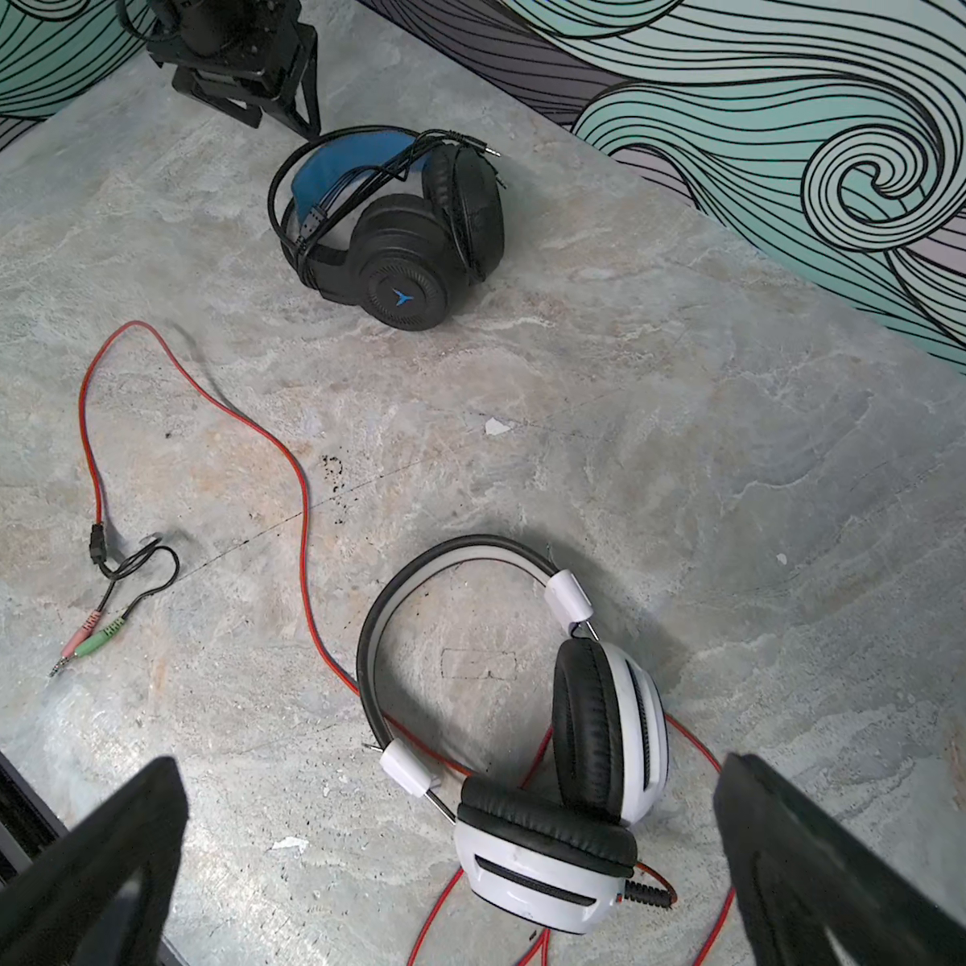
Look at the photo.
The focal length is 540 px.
Towing the white headphones at pixel (550, 856) and the black headphones at pixel (426, 246) away from the lens together, is the black headphones at pixel (426, 246) the trailing one?
[A] no [B] yes

[A]

Scanning the photo bottom row first and moving up, which gets encountered earlier, the black headphones at pixel (426, 246) or the white headphones at pixel (550, 856)?
[A] the black headphones [B] the white headphones

[B]

